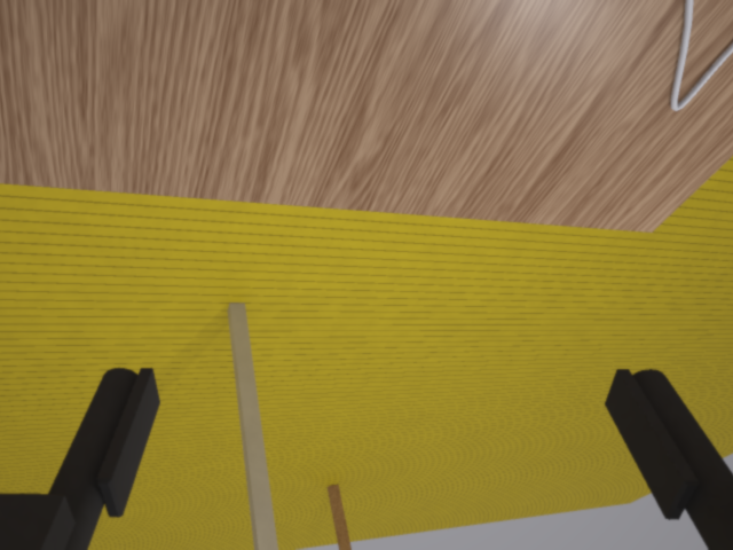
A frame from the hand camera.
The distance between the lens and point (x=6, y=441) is 2.05 meters.
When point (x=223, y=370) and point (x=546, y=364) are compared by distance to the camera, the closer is point (x=223, y=370).
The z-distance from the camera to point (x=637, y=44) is 0.39 meters.
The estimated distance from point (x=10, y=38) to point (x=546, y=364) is 2.54 meters.
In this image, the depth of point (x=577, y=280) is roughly 2.05 meters.
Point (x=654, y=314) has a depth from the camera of 2.41 meters.
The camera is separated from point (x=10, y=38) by 0.29 meters.
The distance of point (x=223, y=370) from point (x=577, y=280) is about 1.24 meters.
